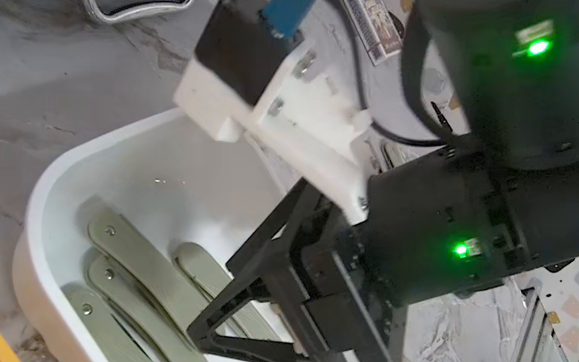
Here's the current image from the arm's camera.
1. Next: the point at (490, 40) or the point at (402, 283), which is closer to the camera?
Checking the point at (490, 40) against the point at (402, 283), the one with less depth is the point at (490, 40).
2. Next: the point at (121, 199) or the point at (358, 170), which is closer to the camera?
Checking the point at (121, 199) against the point at (358, 170), the one with less depth is the point at (358, 170).
3. Next: the point at (451, 9) or the point at (133, 144), which is closer to the camera?
Checking the point at (451, 9) against the point at (133, 144), the one with less depth is the point at (451, 9).
4. Tell me the distance between the camera and the point at (199, 216). (Unit: meters)
As far as I can tell, the point at (199, 216) is 0.342 metres from the camera.
5. Quick check: how far is the point at (358, 170) from the point at (451, 9) in meters?
As the crow flies, the point at (358, 170) to the point at (451, 9) is 0.075 metres.
